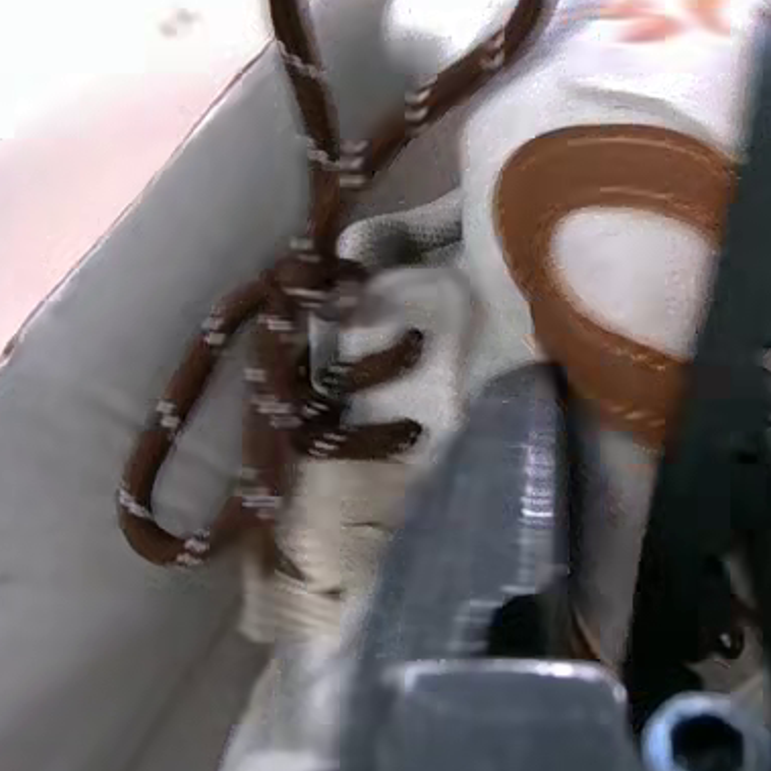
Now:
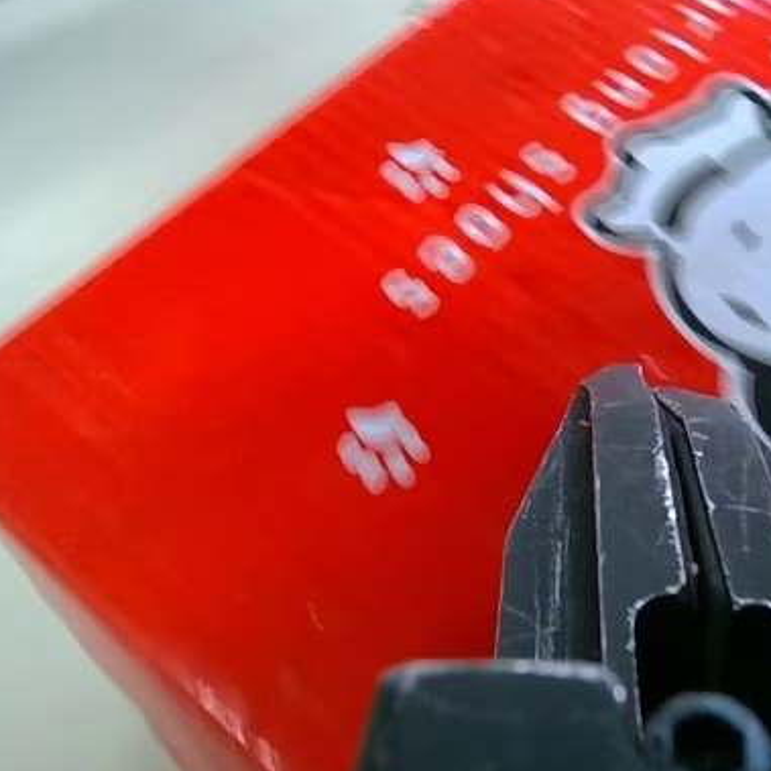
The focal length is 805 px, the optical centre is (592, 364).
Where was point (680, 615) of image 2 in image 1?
on the gripper
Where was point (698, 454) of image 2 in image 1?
moved
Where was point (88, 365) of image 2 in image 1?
out of view
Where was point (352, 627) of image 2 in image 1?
out of view
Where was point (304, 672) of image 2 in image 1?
out of view
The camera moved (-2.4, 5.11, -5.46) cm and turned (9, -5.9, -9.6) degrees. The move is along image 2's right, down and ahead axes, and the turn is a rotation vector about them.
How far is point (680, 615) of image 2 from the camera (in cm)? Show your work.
Match in image 1: it moves with the camera, so can't triangulate
Depth by eye ≈ 6.3 cm
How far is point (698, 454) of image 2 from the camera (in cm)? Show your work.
Match in image 1: it moved, so can't triangulate
Depth by eye ≈ 7.7 cm
